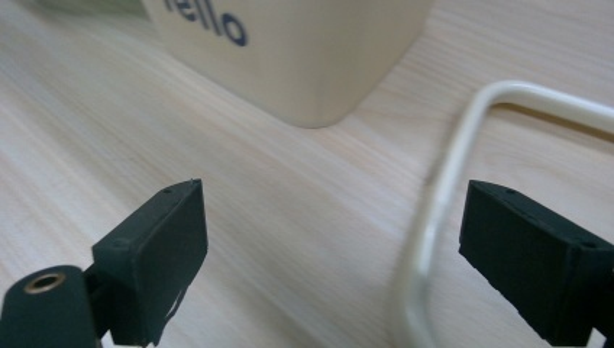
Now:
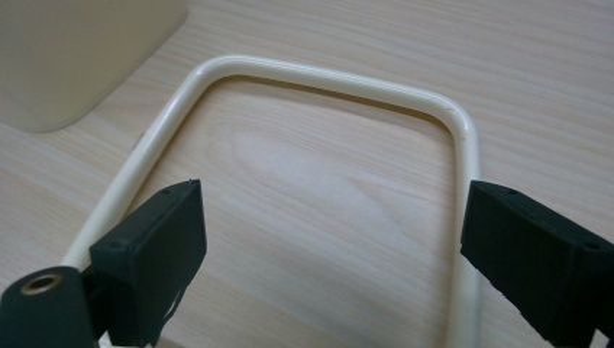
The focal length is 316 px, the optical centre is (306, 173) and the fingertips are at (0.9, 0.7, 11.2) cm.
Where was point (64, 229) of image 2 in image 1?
[355, 241]
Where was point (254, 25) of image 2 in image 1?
[501, 48]
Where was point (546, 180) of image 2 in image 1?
out of view
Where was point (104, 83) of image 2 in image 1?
[368, 86]
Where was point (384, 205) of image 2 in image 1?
out of view
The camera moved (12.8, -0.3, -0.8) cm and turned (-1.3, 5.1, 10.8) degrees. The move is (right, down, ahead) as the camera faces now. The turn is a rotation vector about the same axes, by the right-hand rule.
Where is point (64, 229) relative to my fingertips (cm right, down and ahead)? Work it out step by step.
Match in image 1: (355, 241)
Lens distortion: small
Corrected for the turn = (355, 241) rotated by (1.3, -5.1, -10.8) degrees = (338, 225)
Parallax in x = 338 - 64 = 274 px
Pixels from centre = 338 - 306 = 32 px
Depth = (focal length * move right - pixels from centre * move ahead) / parallax = (316 * 12.8 - 32 * (-0.8)) / 274 = (4044.8 - (-25.6)) / 274 = 4070.4 / 274 = 14.9 cm
Right of the camera ≈ -11.6 cm
Down from the camera ≈ 2.7 cm
From the fingertips = (right, down, depth) - fingertips = (-11.6, 2.7, 14.9) - (0.9, 0.7, 11.2) = (-12.5, 2.0, 3.7) cm
Would closing now pinch that exact spot? no
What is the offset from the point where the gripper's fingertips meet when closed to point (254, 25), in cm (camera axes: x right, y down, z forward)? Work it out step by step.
Match in image 1: (501, 48)
Lens distortion: small
Corrected for the turn = (501, 48) rotated by (1.3, -5.1, -10.8) degrees = (440, 15)
Parallax in x = 440 - 254 = 186 px
Pixels from centre = 440 - 306 = 134 px
Depth = (focal length * move right - pixels from centre * move ahead) / parallax = (316 * 12.8 - 134 * (-0.8)) / 186 = (4044.8 - (-107.2)) / 186 = 4152 / 186 = 22.3 cm
Right of the camera = (x - centre x) * depth / focal length = (254 - 306) * 22.3 / 316 = -3.7 cm
Down from the camera = (y - centre y) * depth / focal length = (25 - 173) * 22.3 / 316 = -10.4 cm
From the fingertips = (right, down, depth) - fingertips = (-3.7, -10.4, 22.3) - (0.9, 0.7, 11.2) = (-4.6, -11.1, 11.1) cm
Would closing now pinch that exact spot? no
